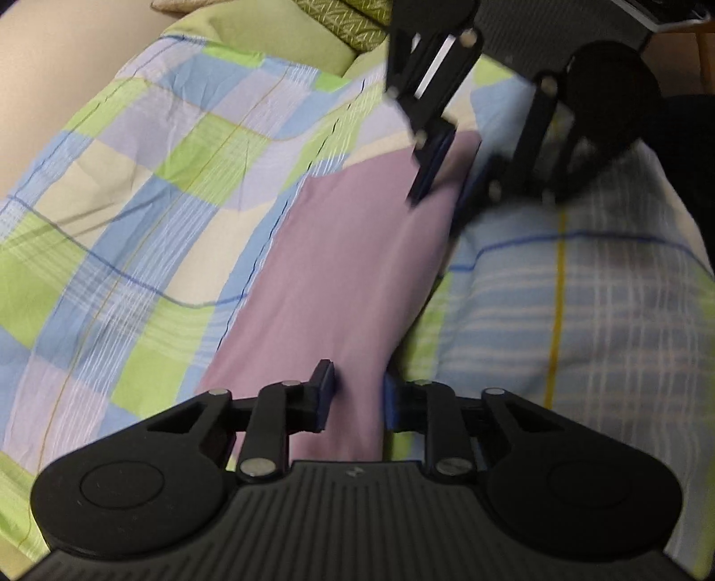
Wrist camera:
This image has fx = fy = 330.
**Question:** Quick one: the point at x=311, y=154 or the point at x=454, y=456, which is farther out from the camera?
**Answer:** The point at x=311, y=154 is the farther one.

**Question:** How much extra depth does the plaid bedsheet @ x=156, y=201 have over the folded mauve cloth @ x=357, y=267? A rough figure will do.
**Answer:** Around 255 millimeters deeper.

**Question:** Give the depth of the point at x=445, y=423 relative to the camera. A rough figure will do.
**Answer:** 78 millimeters.

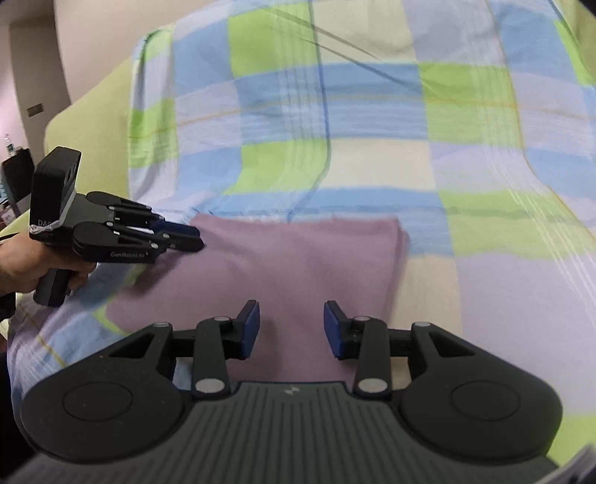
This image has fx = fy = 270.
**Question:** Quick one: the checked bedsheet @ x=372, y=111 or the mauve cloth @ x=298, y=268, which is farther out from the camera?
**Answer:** The checked bedsheet is the farther one.

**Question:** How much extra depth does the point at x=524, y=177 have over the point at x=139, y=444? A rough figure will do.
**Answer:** Around 247 millimeters deeper.

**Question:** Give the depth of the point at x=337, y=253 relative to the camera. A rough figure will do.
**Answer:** 226 millimeters.

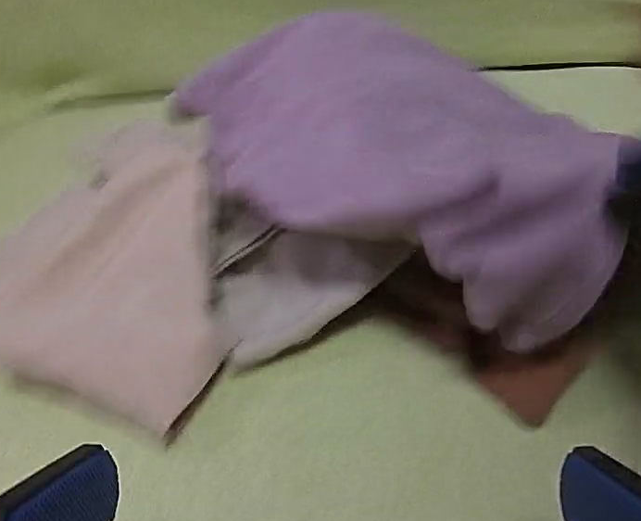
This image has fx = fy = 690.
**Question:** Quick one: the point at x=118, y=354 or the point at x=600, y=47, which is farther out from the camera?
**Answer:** The point at x=600, y=47 is the farther one.

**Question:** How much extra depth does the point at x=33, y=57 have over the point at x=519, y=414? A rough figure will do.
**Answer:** Around 390 millimeters deeper.

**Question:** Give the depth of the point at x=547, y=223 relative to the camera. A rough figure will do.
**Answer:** 211 millimeters.

